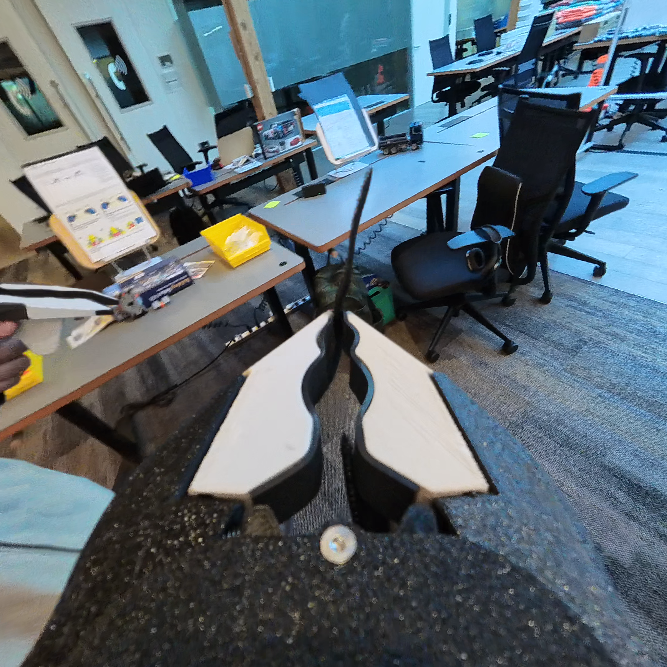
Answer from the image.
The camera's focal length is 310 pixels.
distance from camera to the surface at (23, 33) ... 3.7 metres
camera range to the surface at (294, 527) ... 1.2 metres
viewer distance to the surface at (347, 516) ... 1.2 metres
